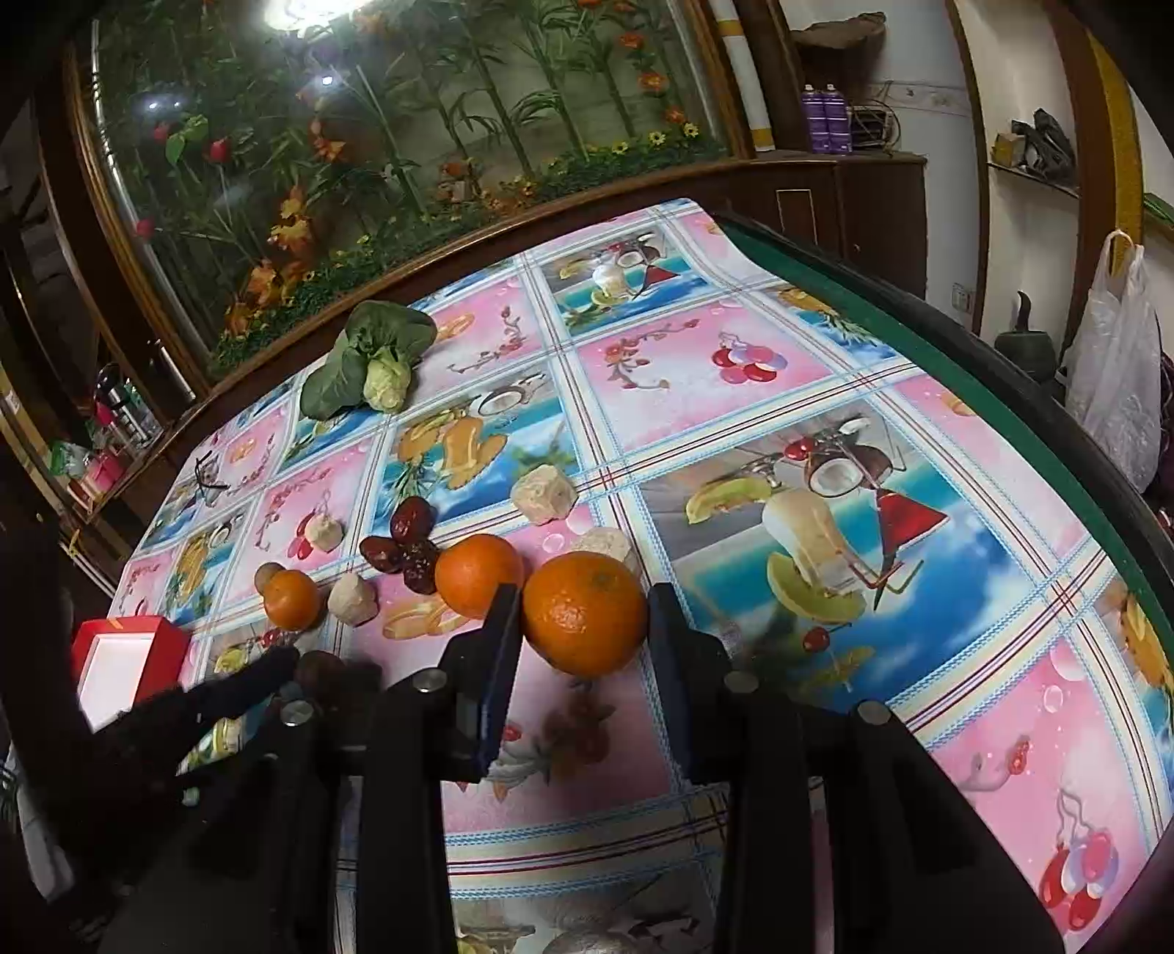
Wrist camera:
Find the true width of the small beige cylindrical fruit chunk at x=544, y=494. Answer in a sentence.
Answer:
From the image, the width of the small beige cylindrical fruit chunk at x=544, y=494 is estimated at 2.3 centimeters.
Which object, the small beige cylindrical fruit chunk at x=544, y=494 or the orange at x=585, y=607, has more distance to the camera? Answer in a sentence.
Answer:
Of the small beige cylindrical fruit chunk at x=544, y=494 and the orange at x=585, y=607, the more distant from the viewpoint is the small beige cylindrical fruit chunk.
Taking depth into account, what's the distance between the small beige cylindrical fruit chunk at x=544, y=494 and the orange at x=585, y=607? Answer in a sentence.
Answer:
As the crow flies, the small beige cylindrical fruit chunk at x=544, y=494 to the orange at x=585, y=607 is 8.1 centimeters.
